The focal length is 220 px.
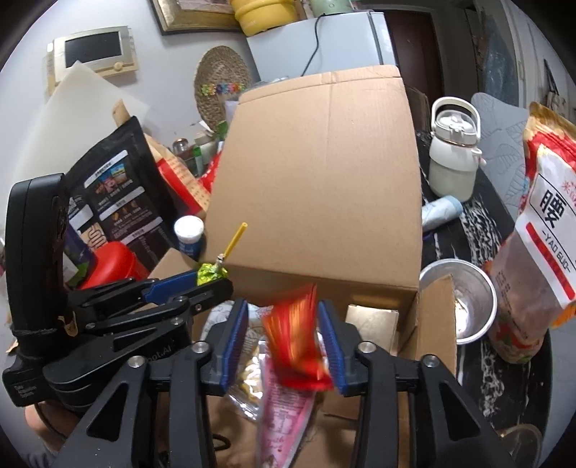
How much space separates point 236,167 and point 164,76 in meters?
0.481

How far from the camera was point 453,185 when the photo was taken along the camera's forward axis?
289mm

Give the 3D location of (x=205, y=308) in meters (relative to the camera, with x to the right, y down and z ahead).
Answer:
(-0.051, 0.041, 0.135)

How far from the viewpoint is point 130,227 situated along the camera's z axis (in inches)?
9.82

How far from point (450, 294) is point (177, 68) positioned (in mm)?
751

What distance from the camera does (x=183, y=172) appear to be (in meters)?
0.263

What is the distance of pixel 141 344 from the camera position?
7.7cm

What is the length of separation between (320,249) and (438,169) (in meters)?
0.295

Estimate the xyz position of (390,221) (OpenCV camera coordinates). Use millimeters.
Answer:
(87, -20, 167)

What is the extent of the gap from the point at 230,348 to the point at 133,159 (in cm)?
25.6

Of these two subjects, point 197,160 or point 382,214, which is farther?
point 197,160

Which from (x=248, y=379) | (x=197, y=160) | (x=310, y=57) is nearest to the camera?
(x=248, y=379)

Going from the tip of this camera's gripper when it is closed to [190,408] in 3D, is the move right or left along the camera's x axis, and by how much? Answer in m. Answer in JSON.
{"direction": "left", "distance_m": 0.027}

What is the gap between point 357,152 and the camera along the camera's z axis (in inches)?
7.31

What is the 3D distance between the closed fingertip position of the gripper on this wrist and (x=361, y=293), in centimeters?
8.1

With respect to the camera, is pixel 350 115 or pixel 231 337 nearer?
pixel 231 337

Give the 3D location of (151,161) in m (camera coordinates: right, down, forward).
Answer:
(-0.160, -0.102, 0.220)

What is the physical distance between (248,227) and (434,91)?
3.717 metres

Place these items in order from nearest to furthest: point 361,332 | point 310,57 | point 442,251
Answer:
point 361,332 < point 442,251 < point 310,57

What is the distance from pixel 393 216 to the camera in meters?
0.166

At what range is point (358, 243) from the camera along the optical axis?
17.7 centimetres

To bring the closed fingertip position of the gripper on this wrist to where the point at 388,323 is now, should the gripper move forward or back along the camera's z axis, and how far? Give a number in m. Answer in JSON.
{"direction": "forward", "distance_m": 0.029}

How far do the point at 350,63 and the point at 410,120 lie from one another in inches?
24.55

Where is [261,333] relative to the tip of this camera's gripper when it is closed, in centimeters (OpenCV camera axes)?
(-2.3, 5.3, 8.6)

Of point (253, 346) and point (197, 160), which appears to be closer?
point (253, 346)

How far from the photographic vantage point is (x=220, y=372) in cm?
6.5

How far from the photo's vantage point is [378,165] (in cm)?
17.6
